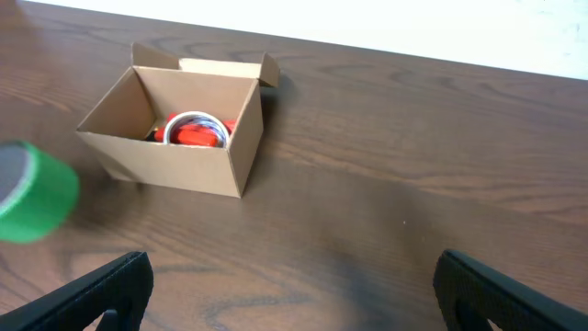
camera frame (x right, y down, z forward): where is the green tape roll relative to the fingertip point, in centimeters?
(-23.5, -1.7, 18.2)

